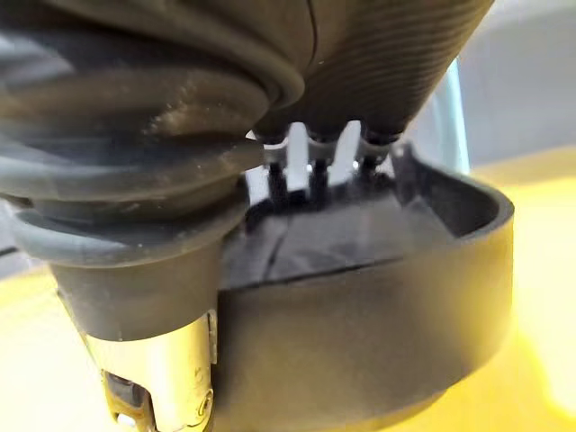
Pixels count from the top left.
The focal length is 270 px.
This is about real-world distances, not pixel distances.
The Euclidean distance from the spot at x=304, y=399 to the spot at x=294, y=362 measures 0.012 metres.
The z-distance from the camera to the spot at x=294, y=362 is 0.074 metres.
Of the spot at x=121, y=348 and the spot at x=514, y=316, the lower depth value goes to the spot at x=121, y=348.
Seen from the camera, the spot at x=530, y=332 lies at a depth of 0.101 metres.
